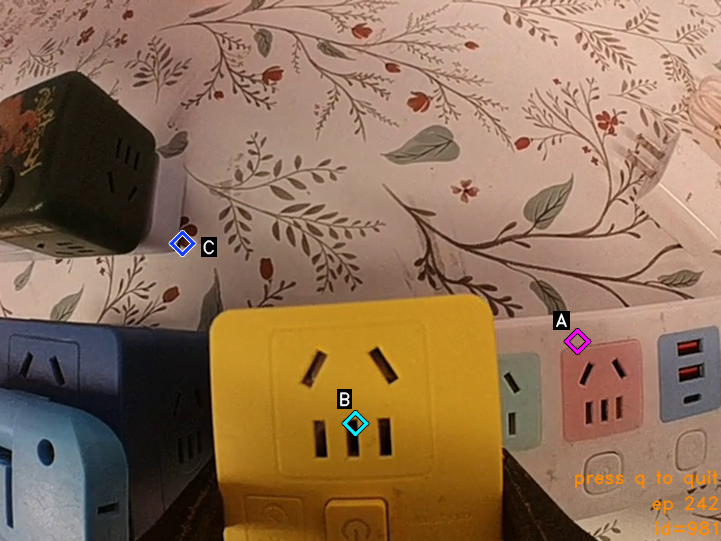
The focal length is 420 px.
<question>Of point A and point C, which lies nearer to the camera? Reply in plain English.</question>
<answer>Point A is closest.</answer>
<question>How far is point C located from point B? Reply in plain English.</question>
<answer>approx 5.6 in</answer>
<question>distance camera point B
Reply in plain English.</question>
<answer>Roughly 3.0 in.</answer>
